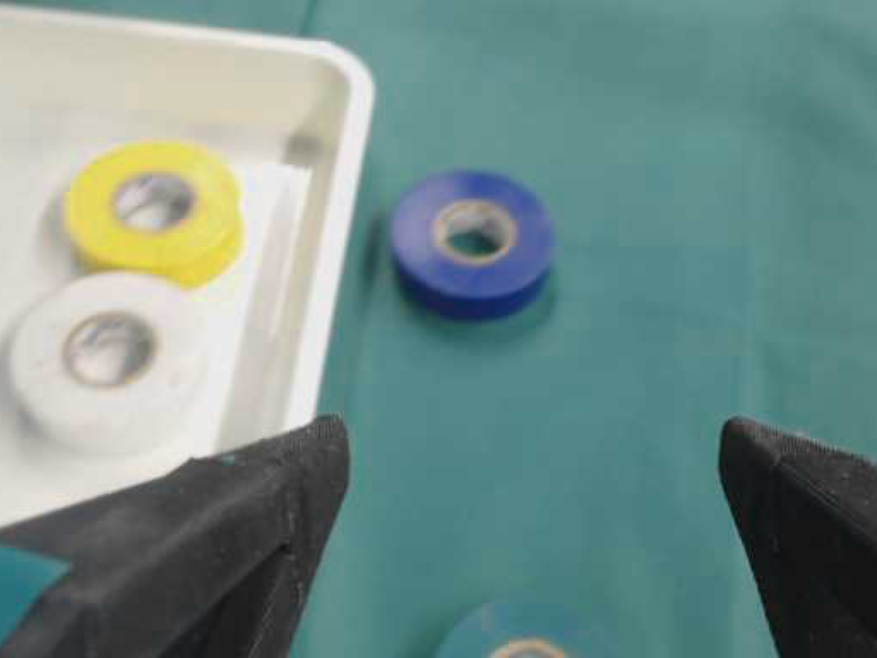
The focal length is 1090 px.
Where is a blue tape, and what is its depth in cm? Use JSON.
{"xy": [470, 287], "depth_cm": 48.1}
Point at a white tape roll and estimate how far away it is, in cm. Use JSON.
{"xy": [108, 355], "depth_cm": 45.4}
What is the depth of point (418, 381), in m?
0.474
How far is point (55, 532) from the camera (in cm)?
11.0
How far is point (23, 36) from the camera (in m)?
0.500
